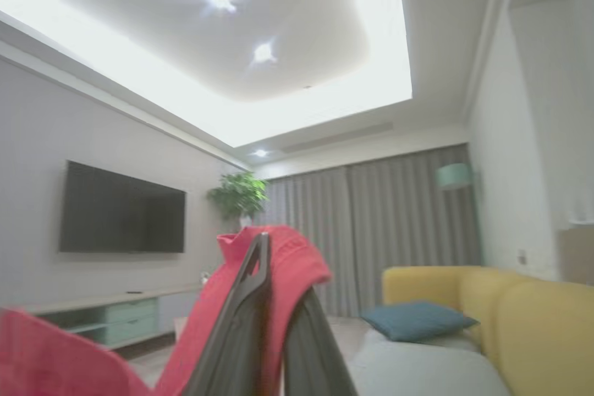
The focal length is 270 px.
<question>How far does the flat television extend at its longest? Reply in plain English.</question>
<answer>Best guess, 1.18m.</answer>
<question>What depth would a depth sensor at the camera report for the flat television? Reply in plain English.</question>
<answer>Estimated at 2.46m.</answer>
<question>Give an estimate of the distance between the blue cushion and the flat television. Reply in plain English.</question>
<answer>Just about 2.45m.</answer>
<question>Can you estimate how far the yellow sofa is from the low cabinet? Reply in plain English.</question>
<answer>About 2.43m apart.</answer>
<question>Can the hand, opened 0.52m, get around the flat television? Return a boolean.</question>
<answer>false</answer>
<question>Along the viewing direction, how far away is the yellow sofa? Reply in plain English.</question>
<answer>It's about 0.66m away.</answer>
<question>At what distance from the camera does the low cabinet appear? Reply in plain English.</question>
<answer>Around 2.04m.</answer>
